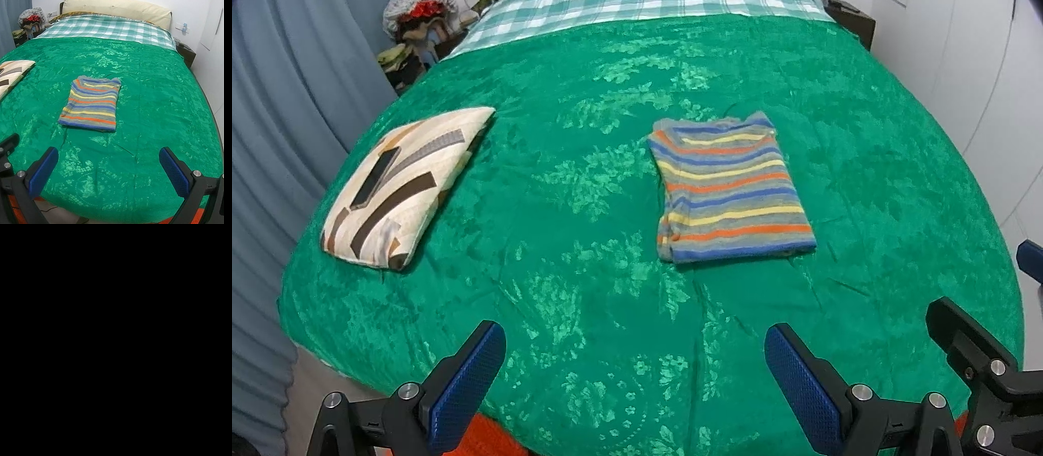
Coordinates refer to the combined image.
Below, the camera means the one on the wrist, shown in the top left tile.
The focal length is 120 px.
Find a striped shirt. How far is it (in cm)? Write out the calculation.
Pixel: (92, 106)
Endpoints: (68, 99), (116, 105)
Span in pixels = sqrt((116 - 68)^2 + (105 - 99)^2) = 48 px
True span ≈ 18.4 cm
Depth = focal length * true span / span in pixels = 120 * 18.4 / 48 = 46.0 cm
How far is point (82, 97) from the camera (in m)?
0.47
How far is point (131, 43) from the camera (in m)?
1.00
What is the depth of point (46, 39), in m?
1.07
